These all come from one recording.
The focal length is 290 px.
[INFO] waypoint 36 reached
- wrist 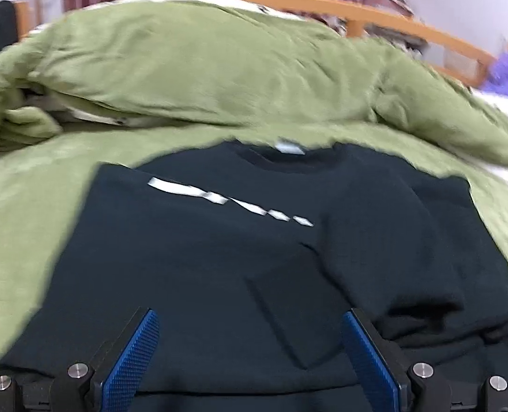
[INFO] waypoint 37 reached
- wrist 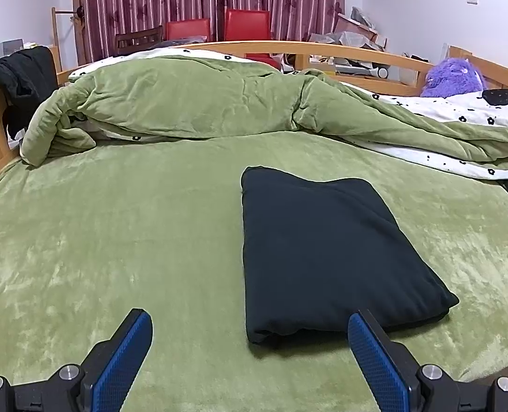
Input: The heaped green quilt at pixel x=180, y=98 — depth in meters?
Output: 0.831 m
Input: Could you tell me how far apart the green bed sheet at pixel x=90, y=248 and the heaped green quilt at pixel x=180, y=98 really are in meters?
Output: 0.560 m
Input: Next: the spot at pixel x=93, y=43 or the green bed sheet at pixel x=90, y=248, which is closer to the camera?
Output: the green bed sheet at pixel x=90, y=248
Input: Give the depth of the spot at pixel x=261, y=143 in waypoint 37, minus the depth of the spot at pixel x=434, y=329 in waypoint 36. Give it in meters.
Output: 0.604 m
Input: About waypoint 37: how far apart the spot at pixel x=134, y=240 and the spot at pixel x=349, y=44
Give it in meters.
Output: 2.103 m
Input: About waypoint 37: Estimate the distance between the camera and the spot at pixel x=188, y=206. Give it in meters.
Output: 0.550 m
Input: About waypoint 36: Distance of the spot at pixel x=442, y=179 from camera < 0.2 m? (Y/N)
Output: N
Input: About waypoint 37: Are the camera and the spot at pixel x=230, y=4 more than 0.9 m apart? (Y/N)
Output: Y
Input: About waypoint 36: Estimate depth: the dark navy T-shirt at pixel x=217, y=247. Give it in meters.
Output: 0.251 m
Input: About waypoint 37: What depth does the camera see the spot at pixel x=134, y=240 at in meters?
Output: 0.467 m
